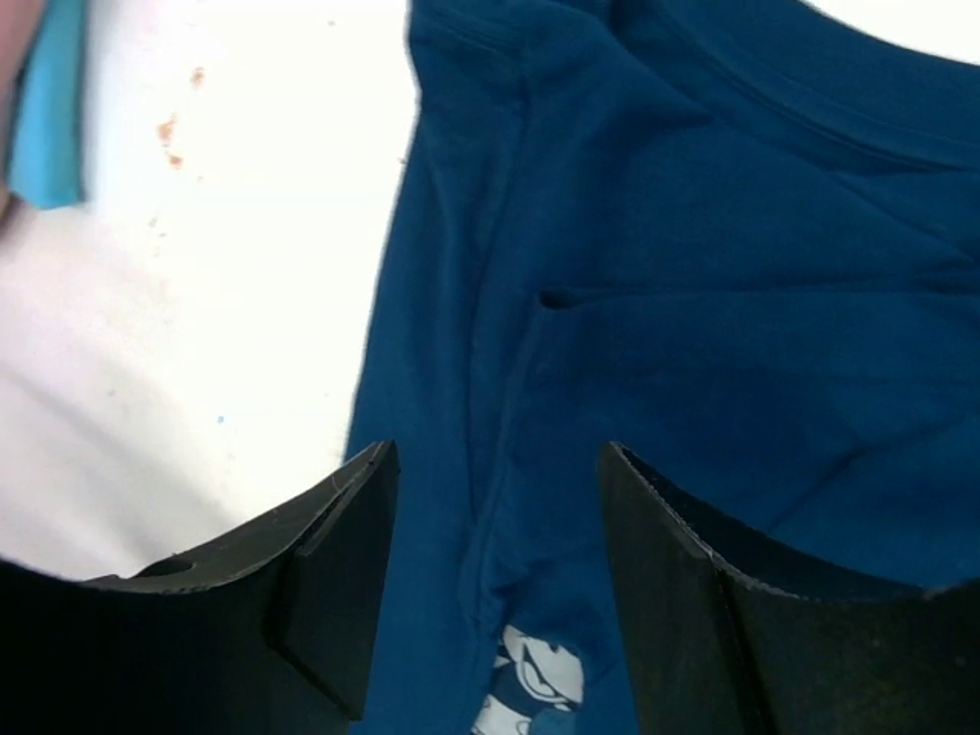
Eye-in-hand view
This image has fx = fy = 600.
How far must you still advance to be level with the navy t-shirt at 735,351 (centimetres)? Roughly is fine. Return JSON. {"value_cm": 4}
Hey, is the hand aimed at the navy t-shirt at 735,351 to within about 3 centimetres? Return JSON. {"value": false}
